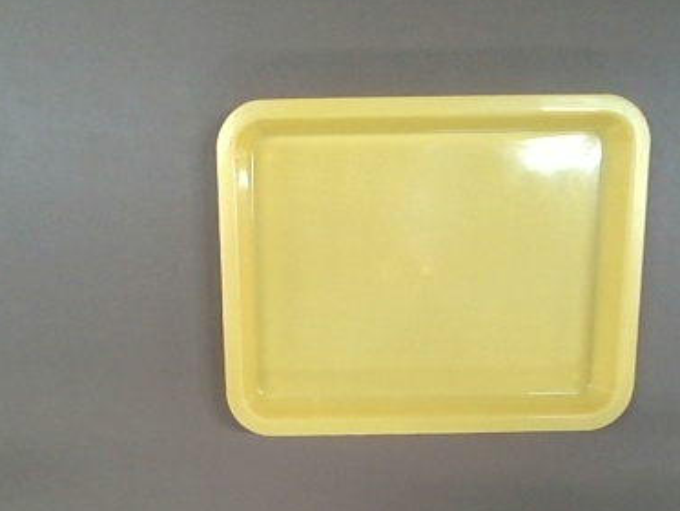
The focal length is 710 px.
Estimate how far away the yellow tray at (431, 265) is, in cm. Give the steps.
Actual span ≈ 33.5 cm
Opposite edges: (220, 268), (642, 261)
Span in pixels = √((642 − 220)² + (268 − 261)²) = 422 px
Distance from the camera = focal length × actual span ÷ span in pixels = 710 × 33.5 ÷ 422 = 56.4 cm
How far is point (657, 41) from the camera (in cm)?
54.8
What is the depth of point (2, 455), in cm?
60.8
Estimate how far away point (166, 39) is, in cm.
54.8
